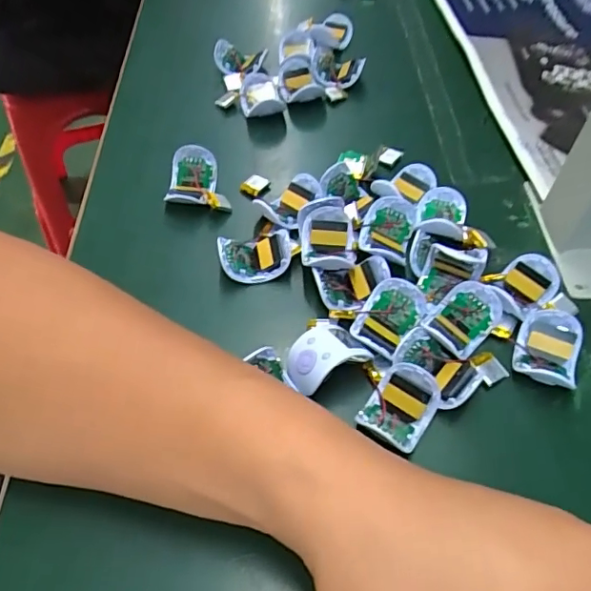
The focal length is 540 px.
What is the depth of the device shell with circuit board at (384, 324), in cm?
28.2
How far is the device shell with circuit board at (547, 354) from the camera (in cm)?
27.6
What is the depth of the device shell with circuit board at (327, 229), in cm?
31.1
